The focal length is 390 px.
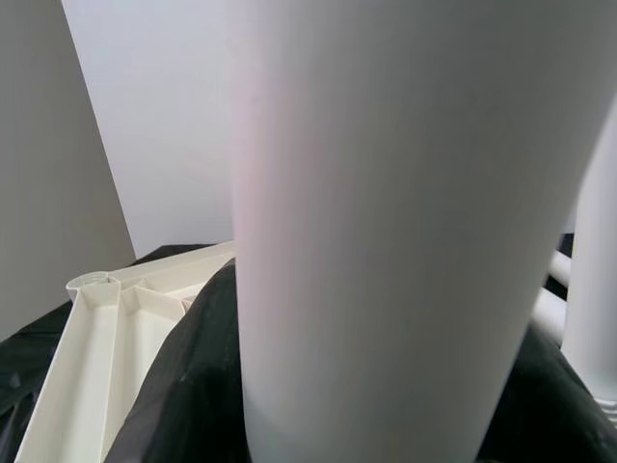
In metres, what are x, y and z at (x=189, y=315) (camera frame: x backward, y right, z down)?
(-0.069, -0.021, 0.016)

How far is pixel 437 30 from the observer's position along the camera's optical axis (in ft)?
0.135

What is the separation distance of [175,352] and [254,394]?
0.014m

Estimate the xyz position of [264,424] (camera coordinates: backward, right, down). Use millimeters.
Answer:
(-58, -7, 30)

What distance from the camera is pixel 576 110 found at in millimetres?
47

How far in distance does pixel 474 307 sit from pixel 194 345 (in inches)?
1.66

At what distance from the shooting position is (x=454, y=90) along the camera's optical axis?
0.141 feet

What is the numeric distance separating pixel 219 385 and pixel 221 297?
0.67 inches

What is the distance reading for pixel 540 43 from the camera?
4.2cm

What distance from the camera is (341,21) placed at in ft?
0.135

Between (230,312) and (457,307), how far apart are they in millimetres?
36

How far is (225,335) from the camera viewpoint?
61 millimetres

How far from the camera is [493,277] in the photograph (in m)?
0.053

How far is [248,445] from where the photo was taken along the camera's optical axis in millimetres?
61

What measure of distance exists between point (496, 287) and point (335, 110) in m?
0.033

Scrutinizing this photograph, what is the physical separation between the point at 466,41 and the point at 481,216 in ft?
0.067

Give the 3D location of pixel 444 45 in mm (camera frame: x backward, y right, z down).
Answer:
(-42, 15, -19)

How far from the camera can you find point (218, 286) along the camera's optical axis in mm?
73
